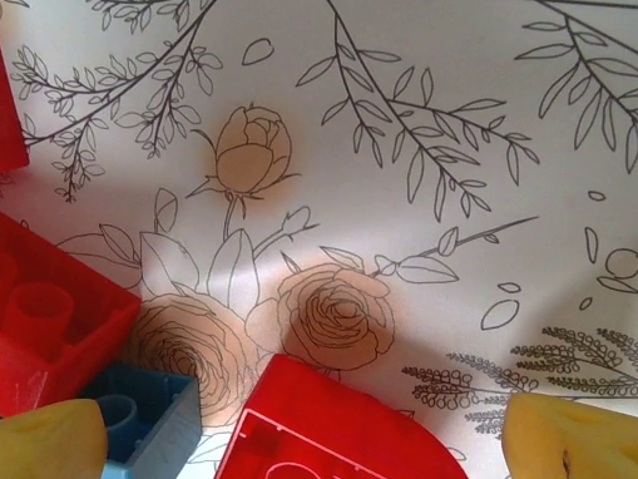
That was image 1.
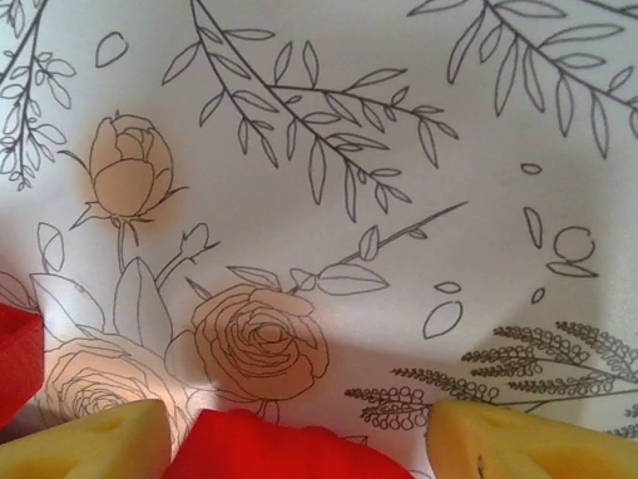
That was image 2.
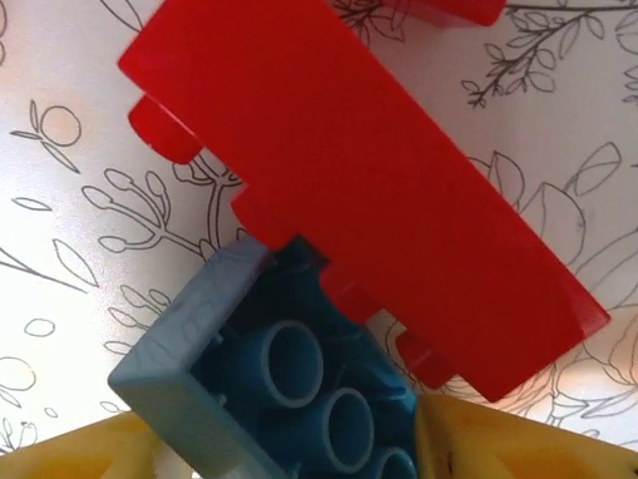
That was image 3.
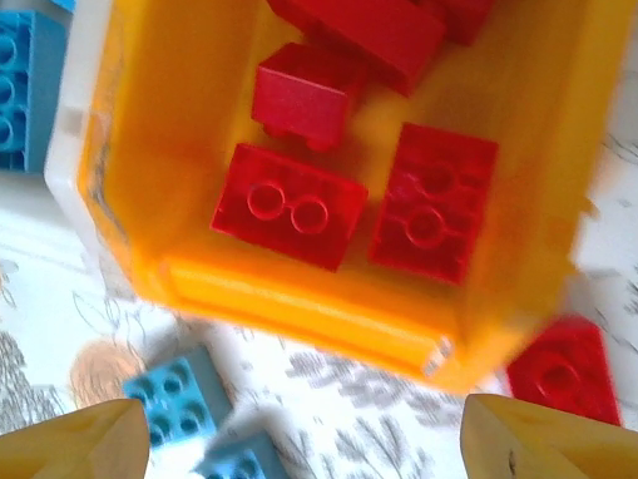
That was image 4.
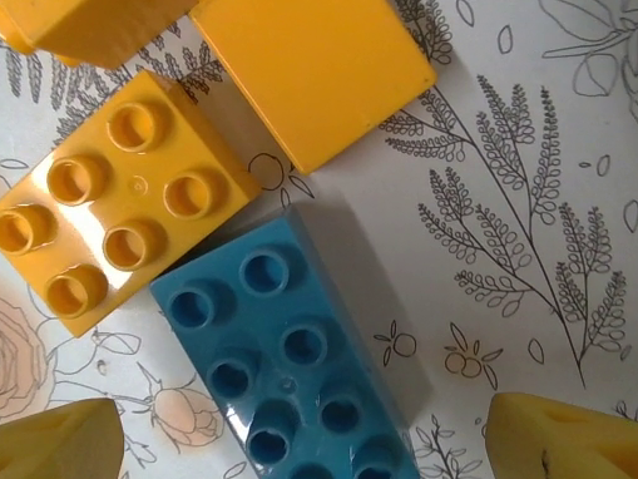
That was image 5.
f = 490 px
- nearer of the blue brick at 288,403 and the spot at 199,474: the blue brick at 288,403
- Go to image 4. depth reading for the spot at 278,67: 0.161 m
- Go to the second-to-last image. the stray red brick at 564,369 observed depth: 0.165 m
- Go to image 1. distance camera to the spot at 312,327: 0.110 m
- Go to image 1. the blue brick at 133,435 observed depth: 0.110 m
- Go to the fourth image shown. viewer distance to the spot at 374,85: 0.185 m
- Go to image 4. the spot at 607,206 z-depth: 0.178 m
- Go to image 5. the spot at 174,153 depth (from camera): 0.091 m
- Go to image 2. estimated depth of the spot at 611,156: 0.070 m
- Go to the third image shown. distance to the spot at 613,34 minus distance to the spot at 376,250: 0.021 m
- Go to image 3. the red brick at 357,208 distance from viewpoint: 0.056 m
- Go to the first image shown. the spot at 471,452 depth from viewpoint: 0.111 m
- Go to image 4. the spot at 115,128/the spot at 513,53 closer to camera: the spot at 115,128
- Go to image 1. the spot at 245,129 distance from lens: 0.099 m
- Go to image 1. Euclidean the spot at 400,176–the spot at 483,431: 0.059 m
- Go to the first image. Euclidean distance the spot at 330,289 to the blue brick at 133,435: 0.056 m
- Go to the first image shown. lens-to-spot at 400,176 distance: 0.095 m
